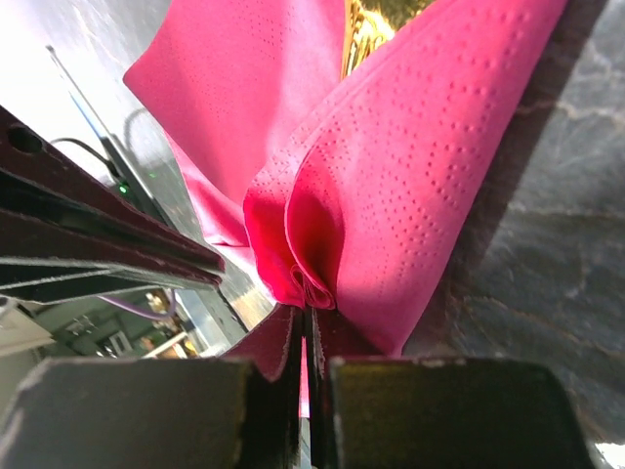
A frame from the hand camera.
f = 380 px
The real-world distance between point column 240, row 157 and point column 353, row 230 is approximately 63 millimeters.
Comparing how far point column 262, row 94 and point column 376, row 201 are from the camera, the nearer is point column 376, row 201.
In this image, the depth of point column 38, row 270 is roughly 134 millimeters.
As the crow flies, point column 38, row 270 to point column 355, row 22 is 134 millimeters.
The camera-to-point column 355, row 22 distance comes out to 69 millimeters.
